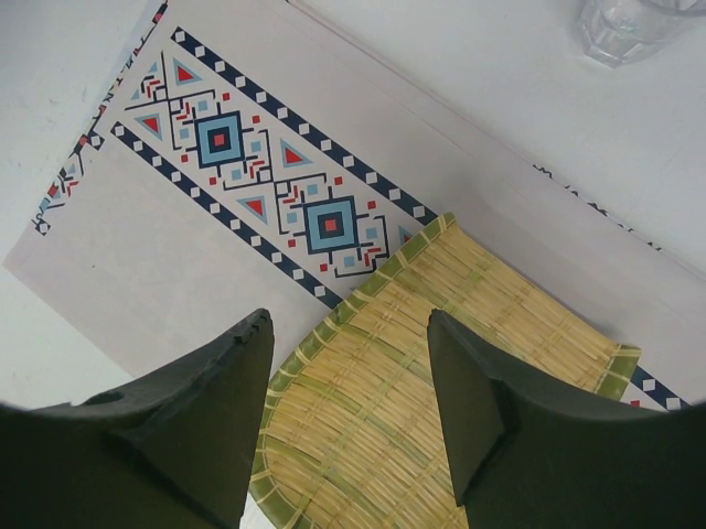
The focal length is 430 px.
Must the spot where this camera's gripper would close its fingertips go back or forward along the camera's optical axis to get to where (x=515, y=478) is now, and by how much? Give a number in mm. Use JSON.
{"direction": "back", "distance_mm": 79}

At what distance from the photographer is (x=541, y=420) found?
0.199ft

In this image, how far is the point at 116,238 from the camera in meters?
0.306

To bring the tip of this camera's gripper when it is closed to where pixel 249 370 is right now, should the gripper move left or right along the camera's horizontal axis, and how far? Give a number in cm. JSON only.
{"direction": "left", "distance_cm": 2.6}

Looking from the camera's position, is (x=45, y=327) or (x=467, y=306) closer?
(x=467, y=306)

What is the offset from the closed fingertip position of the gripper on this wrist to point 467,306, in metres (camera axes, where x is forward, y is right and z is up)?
(0.093, 0.065, -0.005)

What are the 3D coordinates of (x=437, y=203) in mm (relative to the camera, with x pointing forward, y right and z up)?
(263, 51, 39)

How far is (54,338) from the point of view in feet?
1.053

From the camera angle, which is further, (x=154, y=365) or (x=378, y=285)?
(x=154, y=365)

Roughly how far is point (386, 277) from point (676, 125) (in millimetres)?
184

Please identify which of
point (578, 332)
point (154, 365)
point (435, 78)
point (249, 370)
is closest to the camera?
point (249, 370)

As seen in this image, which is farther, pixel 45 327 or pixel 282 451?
pixel 45 327

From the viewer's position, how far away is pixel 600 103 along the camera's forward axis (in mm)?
245

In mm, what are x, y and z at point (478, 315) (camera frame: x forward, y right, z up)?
(242, 70, -27)

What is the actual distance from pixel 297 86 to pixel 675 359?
0.281m

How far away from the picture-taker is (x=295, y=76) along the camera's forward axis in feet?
0.906

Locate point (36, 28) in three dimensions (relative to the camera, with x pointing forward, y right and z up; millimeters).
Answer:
(311, -232, 175)

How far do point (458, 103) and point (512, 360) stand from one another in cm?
20.4

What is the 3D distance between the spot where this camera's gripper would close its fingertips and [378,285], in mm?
94

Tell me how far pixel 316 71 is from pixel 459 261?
0.152m

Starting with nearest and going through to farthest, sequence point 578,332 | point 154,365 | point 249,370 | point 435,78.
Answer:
point 249,370
point 578,332
point 435,78
point 154,365

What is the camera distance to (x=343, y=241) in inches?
10.83

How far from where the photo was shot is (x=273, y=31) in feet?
0.910

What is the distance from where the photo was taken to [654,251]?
0.243 meters

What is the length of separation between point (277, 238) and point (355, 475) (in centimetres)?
16.0

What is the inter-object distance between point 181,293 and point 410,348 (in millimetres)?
163

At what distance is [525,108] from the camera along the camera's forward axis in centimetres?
25.2
